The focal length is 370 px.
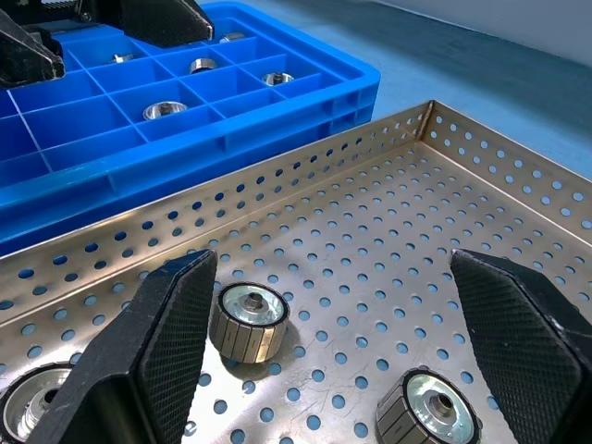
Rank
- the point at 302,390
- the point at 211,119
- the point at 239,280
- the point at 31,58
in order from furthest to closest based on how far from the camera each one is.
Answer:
1. the point at 211,119
2. the point at 239,280
3. the point at 302,390
4. the point at 31,58

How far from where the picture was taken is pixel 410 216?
0.253 m

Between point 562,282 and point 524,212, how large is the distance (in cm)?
6.1

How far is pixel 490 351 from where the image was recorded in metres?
0.082

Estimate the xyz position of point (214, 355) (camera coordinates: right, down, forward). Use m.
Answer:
(-0.038, 0.066, 0.176)

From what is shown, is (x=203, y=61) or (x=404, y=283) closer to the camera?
(x=404, y=283)

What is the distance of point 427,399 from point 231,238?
14.1cm

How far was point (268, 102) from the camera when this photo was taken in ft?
0.985

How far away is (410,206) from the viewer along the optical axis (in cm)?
26.0

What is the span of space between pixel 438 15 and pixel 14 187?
0.668 metres

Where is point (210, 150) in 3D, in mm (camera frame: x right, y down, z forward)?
(-49, -43, 219)

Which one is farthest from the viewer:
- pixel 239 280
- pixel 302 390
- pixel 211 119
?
pixel 211 119

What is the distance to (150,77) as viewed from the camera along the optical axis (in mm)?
325

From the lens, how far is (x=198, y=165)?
0.216 m

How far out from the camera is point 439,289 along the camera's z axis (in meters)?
0.211

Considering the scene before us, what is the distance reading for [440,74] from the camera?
43.1 cm

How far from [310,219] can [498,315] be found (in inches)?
6.70

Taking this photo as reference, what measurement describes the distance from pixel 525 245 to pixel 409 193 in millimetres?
84

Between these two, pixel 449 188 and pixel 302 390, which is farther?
pixel 449 188

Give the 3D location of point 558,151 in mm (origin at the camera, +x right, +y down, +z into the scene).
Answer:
(240, -63, 322)

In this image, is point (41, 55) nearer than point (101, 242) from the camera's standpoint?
Yes

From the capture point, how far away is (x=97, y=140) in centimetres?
23.5

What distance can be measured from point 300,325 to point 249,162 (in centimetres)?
11.3
